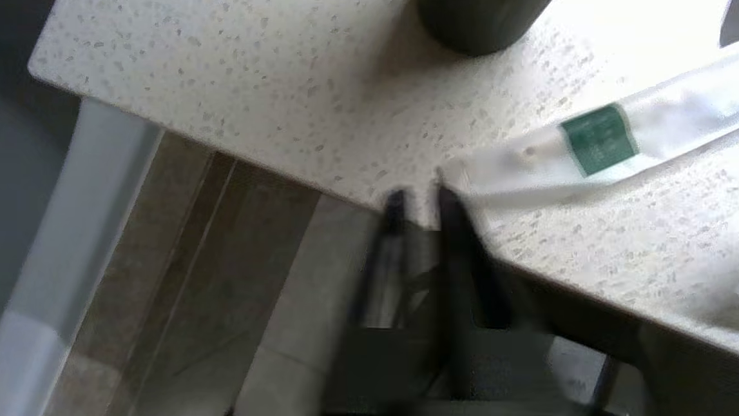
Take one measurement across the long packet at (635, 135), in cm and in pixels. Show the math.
Actual size ≈ 3.4 cm
Endpoints: (621, 99), (649, 168)
Size in pixels = √((649 − 621)² + (168 − 99)²) = 74 px
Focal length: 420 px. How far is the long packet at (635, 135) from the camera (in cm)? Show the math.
Depth = focal length × actual size / size in pixels = 420 × 3.4 / 74 = 19.3 cm
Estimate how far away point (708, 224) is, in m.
0.194
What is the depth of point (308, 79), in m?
0.207
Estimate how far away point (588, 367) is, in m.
0.798
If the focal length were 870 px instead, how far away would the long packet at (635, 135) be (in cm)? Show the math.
Depth = focal length × actual size / size in pixels = 870 × 3.4 / 74 = 40.0 cm
